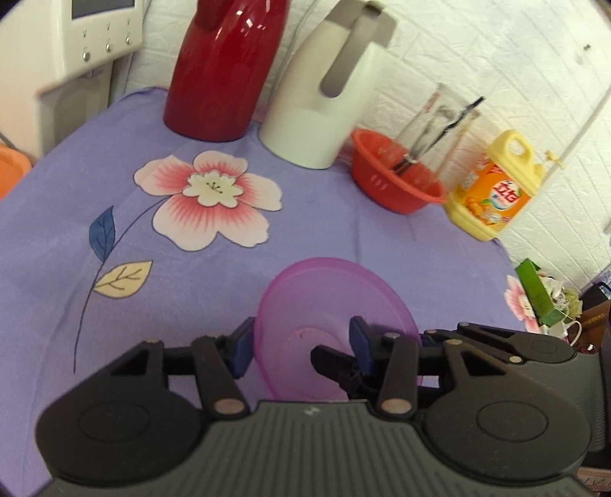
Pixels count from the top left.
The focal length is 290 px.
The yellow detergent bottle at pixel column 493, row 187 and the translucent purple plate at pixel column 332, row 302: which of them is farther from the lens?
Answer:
the yellow detergent bottle
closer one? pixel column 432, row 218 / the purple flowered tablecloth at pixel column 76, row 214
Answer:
the purple flowered tablecloth at pixel column 76, row 214
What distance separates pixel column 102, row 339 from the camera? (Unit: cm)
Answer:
~15 cm
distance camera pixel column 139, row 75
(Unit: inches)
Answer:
~16 in
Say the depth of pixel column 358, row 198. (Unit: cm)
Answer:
~41 cm
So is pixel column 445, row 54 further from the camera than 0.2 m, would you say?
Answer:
yes
